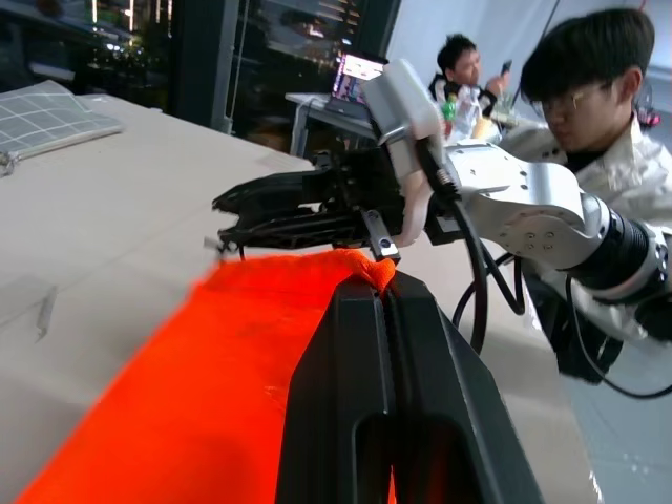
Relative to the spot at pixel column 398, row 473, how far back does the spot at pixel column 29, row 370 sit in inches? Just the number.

6.5

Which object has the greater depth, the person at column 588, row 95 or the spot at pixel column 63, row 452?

person at column 588, row 95

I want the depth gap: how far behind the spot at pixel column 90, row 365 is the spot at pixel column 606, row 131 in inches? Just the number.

21.7

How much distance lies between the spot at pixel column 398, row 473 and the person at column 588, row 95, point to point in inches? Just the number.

35.1

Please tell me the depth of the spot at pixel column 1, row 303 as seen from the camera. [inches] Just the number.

10.4

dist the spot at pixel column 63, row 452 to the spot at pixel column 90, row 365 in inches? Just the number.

2.7

